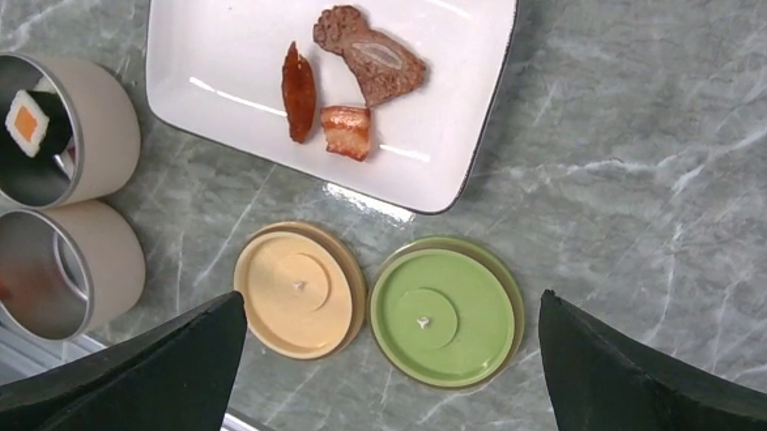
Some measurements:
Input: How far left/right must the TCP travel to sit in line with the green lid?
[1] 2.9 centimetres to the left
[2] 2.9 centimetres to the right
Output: 2
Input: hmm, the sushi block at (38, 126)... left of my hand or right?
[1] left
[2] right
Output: 1
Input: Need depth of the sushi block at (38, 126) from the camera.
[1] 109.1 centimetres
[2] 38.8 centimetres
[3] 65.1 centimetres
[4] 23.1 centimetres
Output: 2
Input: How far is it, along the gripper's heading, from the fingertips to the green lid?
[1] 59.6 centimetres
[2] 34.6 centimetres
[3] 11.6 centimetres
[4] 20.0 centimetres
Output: 3
